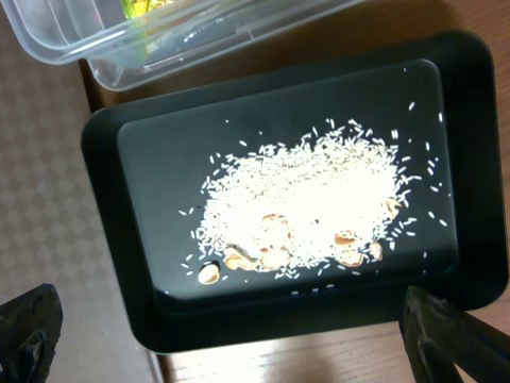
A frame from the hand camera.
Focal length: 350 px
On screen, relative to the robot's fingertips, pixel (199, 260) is higher.
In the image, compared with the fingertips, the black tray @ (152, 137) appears higher.
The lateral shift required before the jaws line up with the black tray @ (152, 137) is 59 mm to the left.
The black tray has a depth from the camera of 270 mm.
